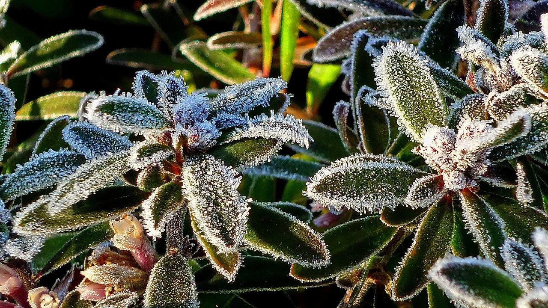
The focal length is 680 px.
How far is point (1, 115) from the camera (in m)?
0.227
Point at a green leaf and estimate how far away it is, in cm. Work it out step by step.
Position in the image: (78, 211)
Opposite edges: (13, 227), (147, 195)
Apparent span = sqrt((147 - 13)**2 + (227 - 195)**2) = 138 px
Actual span ~ 4.1 cm
Distance = focal length * actual span / apparent span = 680 * 4.1 / 138 = 20.2 cm
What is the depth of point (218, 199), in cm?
19.0
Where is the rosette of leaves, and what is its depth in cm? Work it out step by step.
Position in the image: (170, 175)
Opposite edges: (5, 180), (307, 144)
Apparent span = sqrt((307 - 5)**2 + (180 - 144)**2) = 304 px
Actual span ~ 9.0 cm
Distance = focal length * actual span / apparent span = 680 * 9.0 / 304 = 20.1 cm
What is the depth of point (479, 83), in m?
0.221
